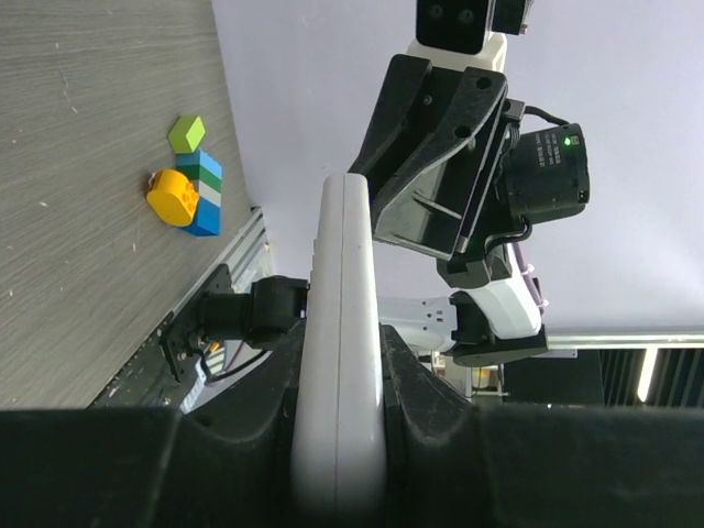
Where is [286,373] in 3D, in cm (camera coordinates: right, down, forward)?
(-1.3, 2.2, 9.6)

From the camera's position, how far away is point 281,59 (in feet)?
2.494

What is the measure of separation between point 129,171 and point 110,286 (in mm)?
125

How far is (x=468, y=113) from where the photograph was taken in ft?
0.777

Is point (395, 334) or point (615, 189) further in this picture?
point (615, 189)

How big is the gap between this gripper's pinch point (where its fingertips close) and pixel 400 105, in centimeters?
14.2

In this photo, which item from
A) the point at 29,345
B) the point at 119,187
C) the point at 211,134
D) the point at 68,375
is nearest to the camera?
the point at 29,345

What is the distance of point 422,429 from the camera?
0.209 ft

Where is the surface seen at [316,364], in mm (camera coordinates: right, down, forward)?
(-7, 19, 92)

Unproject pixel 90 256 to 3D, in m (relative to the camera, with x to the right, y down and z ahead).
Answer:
(-0.238, -0.007, 0.429)

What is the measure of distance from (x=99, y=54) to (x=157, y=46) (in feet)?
0.390

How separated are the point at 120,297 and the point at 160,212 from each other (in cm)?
11.4

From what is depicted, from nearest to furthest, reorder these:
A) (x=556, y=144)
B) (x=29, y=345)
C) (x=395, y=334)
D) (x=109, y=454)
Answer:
1. (x=109, y=454)
2. (x=395, y=334)
3. (x=556, y=144)
4. (x=29, y=345)

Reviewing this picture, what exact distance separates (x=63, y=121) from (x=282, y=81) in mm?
435

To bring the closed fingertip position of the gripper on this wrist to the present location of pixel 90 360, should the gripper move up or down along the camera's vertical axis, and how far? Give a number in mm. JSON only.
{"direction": "down", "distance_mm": 68}

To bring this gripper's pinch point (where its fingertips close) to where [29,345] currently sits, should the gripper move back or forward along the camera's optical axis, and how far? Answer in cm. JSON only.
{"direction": "forward", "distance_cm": 20.8}

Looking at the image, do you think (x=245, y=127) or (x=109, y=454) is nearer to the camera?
(x=109, y=454)

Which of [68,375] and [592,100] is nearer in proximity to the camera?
[68,375]

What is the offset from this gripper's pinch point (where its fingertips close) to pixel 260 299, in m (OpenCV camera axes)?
(-0.111, 0.026, 0.446)

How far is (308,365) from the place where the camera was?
0.303 ft

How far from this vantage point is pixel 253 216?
859mm

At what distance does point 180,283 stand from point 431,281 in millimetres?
488

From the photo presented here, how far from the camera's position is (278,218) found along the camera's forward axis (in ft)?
2.947

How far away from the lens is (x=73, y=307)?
40.5cm

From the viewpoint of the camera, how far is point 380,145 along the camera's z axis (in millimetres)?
230

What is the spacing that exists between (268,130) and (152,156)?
1.016 ft

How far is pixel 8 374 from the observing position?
0.338 metres
